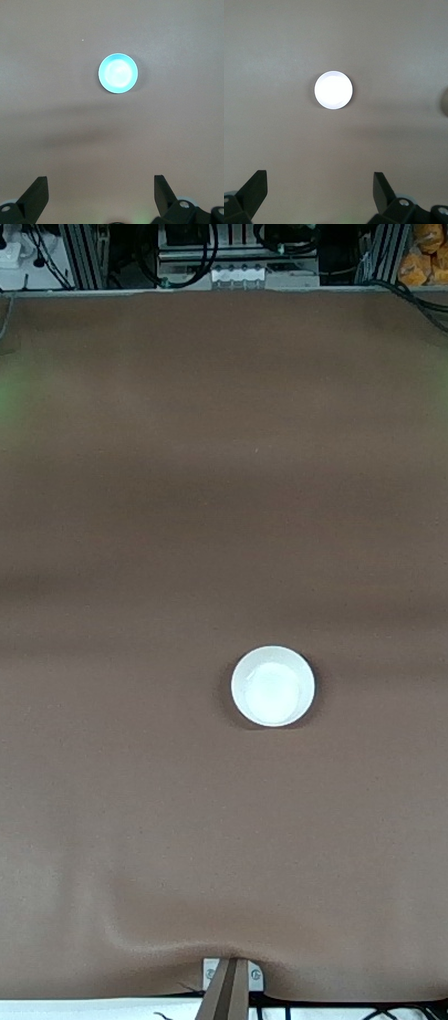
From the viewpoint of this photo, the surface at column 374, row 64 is 60.2 cm away.
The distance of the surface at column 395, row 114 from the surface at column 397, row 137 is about 8.3 cm.
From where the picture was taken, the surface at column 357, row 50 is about 59.6 cm away.
